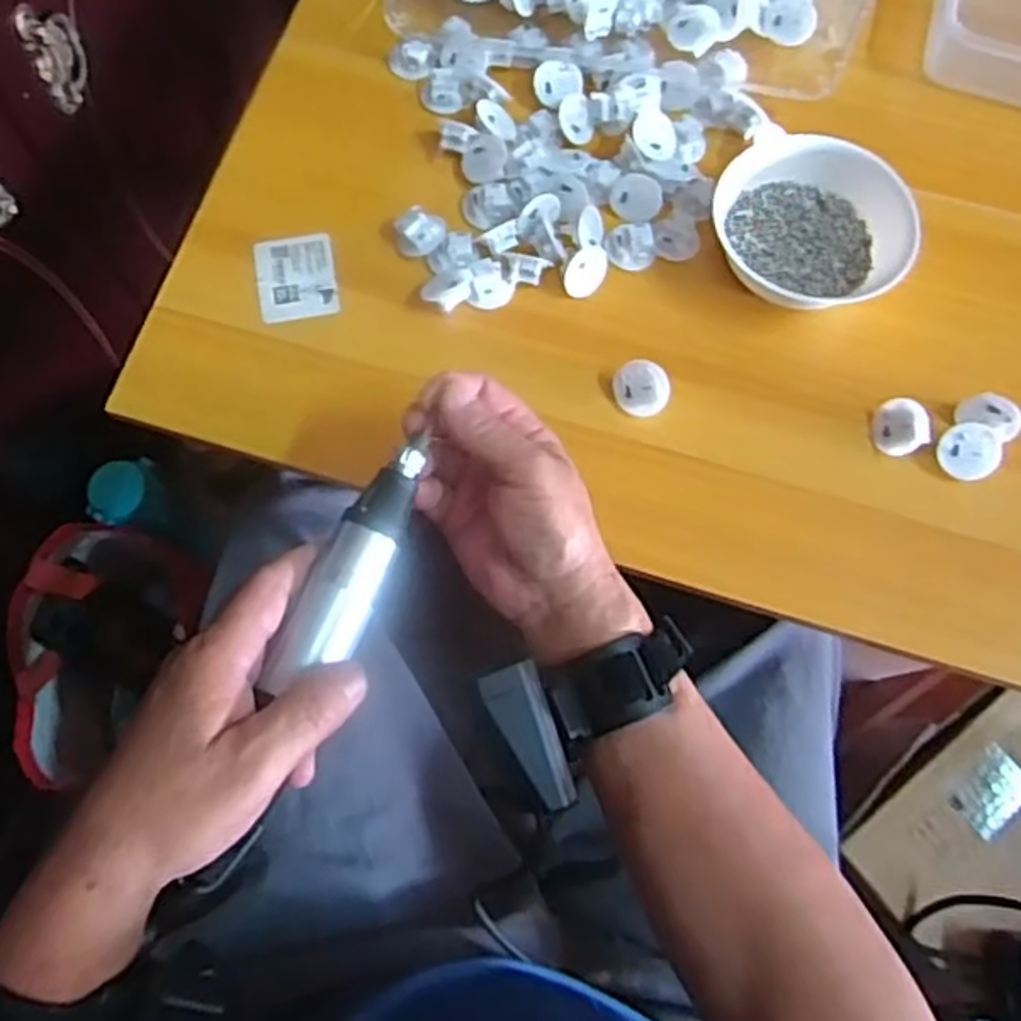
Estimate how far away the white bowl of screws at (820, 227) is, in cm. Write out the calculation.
Edge pixels: (712, 221), (922, 221)
Actual span ~ 13.2 cm
Span in the image = 922 - 712 = 210 px
Focal length ~ 940 px
Distance from the camera = focal length * actual span / span in the image = 940 * 13.2 / 210 = 59.1 cm
